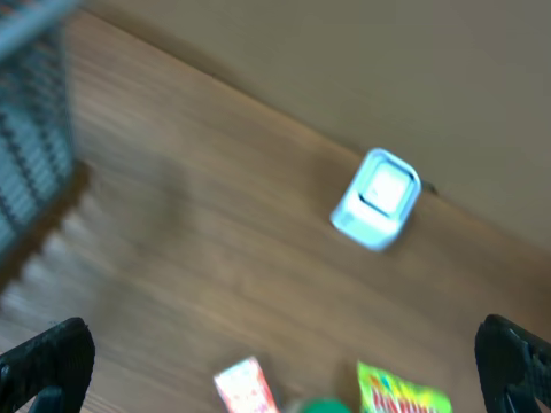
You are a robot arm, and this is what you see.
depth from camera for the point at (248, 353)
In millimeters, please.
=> About 473 millimeters.
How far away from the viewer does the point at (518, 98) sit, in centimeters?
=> About 48.3 centimeters.
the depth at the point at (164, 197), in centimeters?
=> About 54.8 centimeters.
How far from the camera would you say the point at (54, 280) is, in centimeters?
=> About 45.8 centimeters.
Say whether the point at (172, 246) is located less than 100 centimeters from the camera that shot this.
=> Yes.
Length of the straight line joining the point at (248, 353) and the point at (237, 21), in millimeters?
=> About 479 millimeters.
